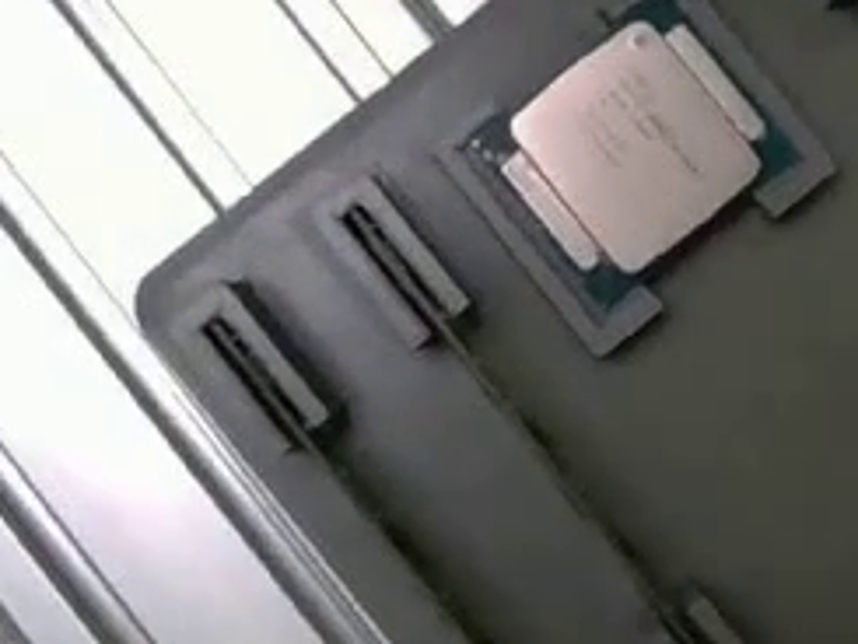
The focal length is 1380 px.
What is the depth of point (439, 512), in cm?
29.8
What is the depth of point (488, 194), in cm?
28.8
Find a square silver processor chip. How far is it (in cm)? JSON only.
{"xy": [639, 138], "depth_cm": 28.6}
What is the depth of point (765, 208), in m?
0.29
